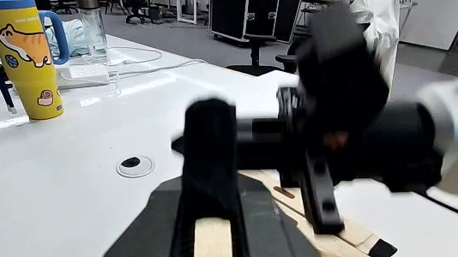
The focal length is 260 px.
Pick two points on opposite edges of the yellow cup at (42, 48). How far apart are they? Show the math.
Actual size ≈ 13.1 cm
Edge pixels: (3, 63), (66, 40)
Size in pixels = √((66 - 3)² + (63 - 40)²) = 67 px
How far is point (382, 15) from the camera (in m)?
1.515
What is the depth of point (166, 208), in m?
0.074
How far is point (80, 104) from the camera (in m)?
0.587
